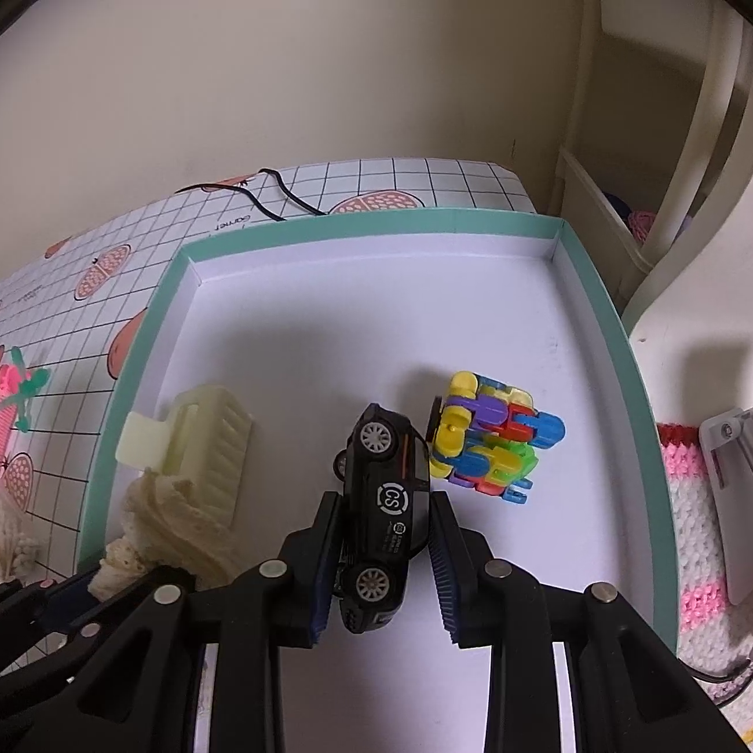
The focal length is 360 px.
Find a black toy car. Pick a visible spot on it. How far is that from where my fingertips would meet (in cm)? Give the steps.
Where the fingertips would meet: at (380, 501), depth ~ 12.9 cm
Black toy car: at (382, 469), depth ~ 10.7 cm
Ahead = object depth - fingertip depth = 10.7 - 12.9 = -2.2 cm
Right of the fingertips ~ 0.0 cm
Down from the fingertips ~ -1.6 cm
Straight-line distance = sqrt(ahead**2 + right**2 + down**2) = sqrt((-2.2)**2 + 0.0**2 + (-1.6)**2) = 2.7 cm
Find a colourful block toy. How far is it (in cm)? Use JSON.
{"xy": [485, 435], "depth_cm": 10.7}
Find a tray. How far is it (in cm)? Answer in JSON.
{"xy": [324, 317], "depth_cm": 17.4}
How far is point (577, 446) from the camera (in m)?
0.133
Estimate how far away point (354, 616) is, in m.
0.092
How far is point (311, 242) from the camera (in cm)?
18.5
